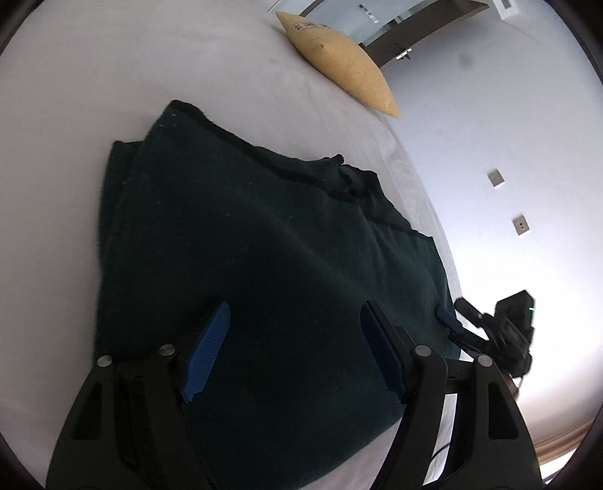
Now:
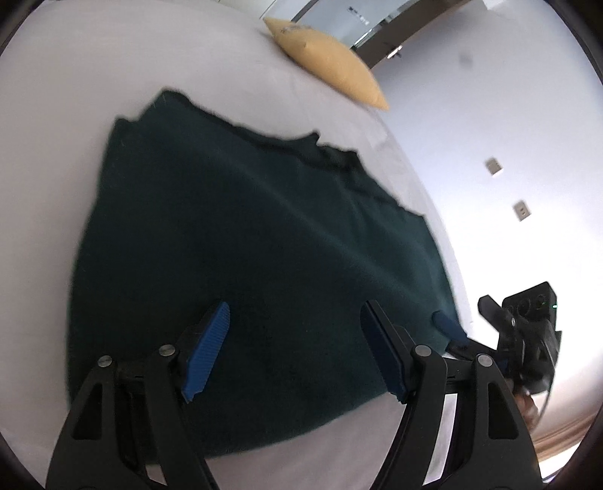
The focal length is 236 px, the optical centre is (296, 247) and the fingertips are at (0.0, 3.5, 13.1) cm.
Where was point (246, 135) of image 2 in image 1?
[265, 159]
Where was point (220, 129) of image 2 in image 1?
[235, 152]
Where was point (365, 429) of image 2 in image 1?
[370, 453]
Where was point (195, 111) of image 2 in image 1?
[207, 130]
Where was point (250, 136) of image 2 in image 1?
[269, 161]
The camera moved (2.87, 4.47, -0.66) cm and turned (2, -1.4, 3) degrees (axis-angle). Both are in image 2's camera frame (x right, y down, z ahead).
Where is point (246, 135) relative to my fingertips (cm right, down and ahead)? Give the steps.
In image 1: (265, 159)
Lens distortion: too large to triangulate
Depth ~ 23.5 cm
Right of the camera ~ -5.5 cm
Down from the camera ~ -12.3 cm
From the fingertips = (right, down, depth) - fingertips = (-5.5, -12.3, 23.5) - (0.0, 3.5, 13.1) = (-5.5, -15.8, 10.4) cm
If I closed now, would that point be between the fingertips? no
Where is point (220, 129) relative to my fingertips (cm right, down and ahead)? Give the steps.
In image 1: (235, 152)
Lens distortion: too large to triangulate
Depth ~ 21.4 cm
Right of the camera ~ -7.9 cm
Down from the camera ~ -12.2 cm
From the fingertips = (right, down, depth) - fingertips = (-7.9, -12.2, 21.4) - (0.0, 3.5, 13.1) = (-7.9, -15.7, 8.3) cm
If I closed now, would that point be between the fingertips? no
